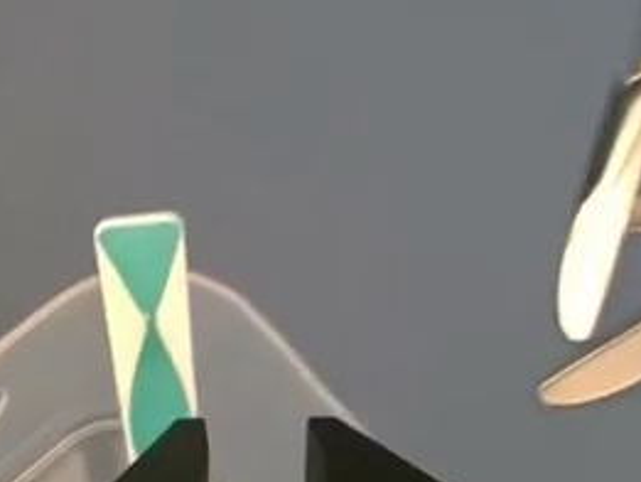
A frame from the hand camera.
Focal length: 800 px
- pixel column 625, row 163 depth (from camera): 29 cm.
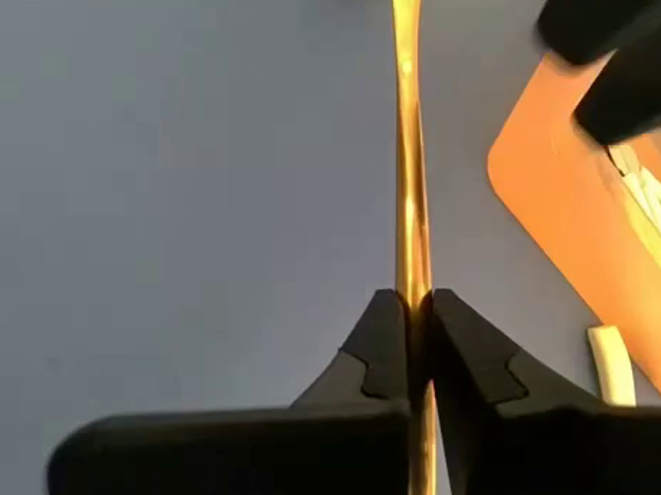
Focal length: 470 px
- pixel column 308, row 120 depth (from camera): 20 cm.
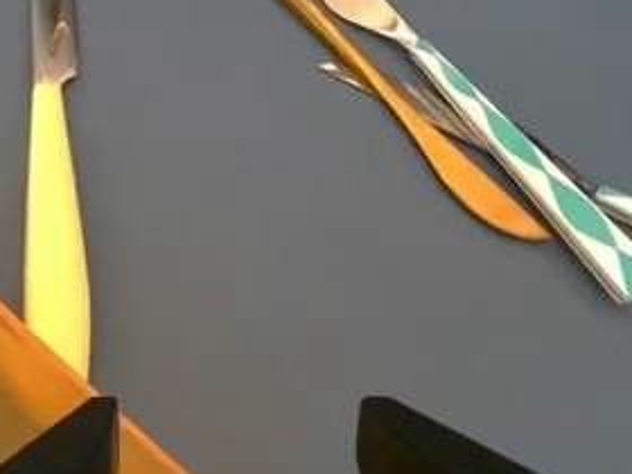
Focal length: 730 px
- pixel column 624, row 312 depth (from camera): 27 cm.
